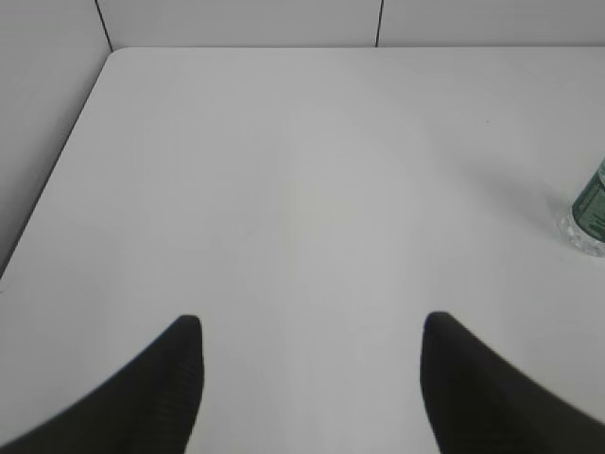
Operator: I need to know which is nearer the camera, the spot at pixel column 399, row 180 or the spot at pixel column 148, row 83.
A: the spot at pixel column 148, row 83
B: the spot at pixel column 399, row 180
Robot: B
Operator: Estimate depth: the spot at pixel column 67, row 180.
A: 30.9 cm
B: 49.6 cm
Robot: B
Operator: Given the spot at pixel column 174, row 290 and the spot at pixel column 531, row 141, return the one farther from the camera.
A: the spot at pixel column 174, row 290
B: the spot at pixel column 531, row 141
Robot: B
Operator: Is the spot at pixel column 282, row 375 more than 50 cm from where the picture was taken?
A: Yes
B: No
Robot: B
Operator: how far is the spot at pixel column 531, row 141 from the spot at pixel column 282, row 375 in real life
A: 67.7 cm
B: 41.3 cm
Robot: B
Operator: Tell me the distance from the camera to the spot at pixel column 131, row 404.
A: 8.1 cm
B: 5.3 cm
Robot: A
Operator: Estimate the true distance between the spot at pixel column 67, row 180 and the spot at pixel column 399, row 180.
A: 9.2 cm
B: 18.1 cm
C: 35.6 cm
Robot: C
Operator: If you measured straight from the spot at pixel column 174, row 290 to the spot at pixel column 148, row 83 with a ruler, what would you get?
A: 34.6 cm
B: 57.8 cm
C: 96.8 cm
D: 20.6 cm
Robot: A
